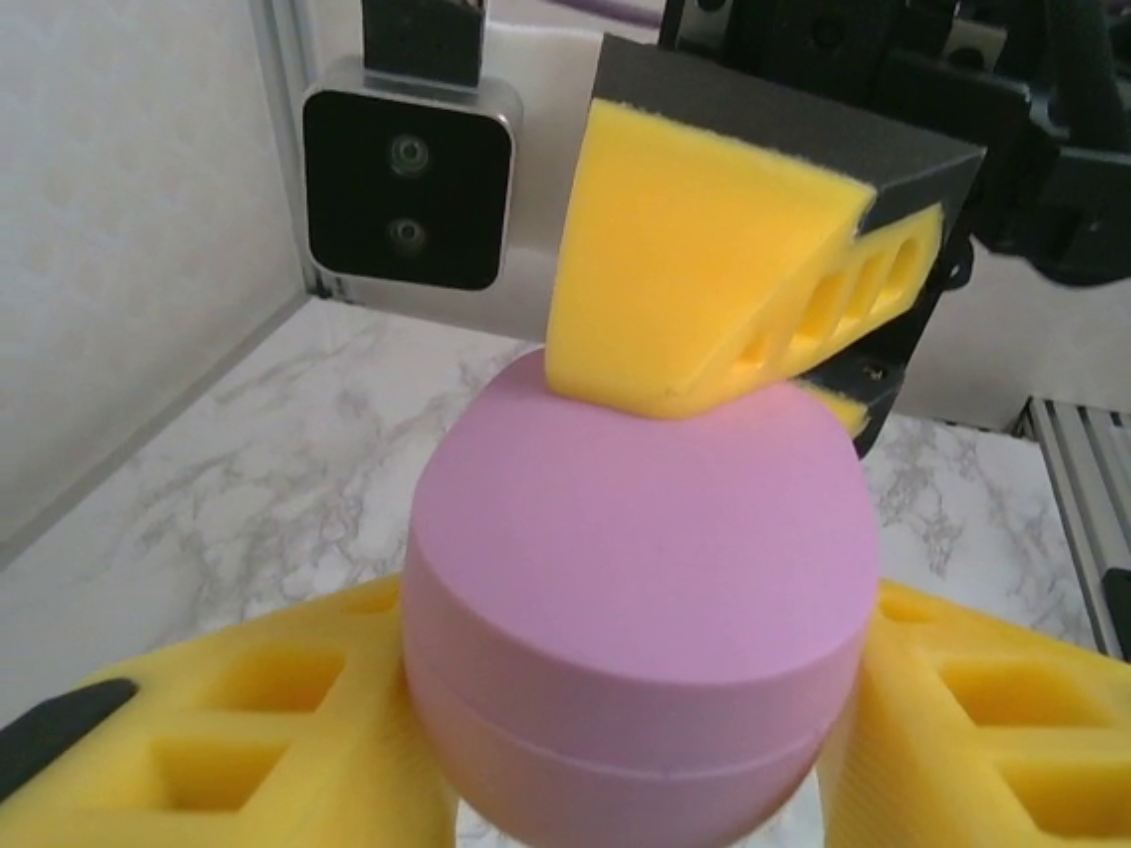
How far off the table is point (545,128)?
36.8 cm.
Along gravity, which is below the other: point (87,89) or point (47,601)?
Point (47,601).
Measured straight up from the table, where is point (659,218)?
38.8 cm.
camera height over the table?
42.3 cm.
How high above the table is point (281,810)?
37.4 cm.
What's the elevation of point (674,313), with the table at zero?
38.1 cm.
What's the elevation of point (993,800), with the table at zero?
37.4 cm.
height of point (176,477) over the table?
0.0 cm.
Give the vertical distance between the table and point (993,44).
39.8 cm.
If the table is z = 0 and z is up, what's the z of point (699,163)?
39.3 cm.
